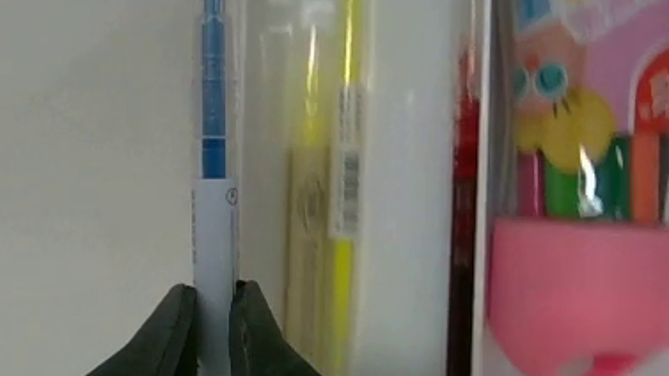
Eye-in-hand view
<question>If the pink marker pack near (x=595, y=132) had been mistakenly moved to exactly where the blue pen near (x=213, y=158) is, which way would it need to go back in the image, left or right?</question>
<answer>right</answer>
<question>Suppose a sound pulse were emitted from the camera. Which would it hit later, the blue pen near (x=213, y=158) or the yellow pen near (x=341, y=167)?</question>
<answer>the yellow pen</answer>
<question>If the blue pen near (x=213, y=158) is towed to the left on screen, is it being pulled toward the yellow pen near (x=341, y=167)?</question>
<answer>no</answer>
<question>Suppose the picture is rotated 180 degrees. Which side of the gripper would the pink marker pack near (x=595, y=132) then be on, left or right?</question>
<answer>left</answer>
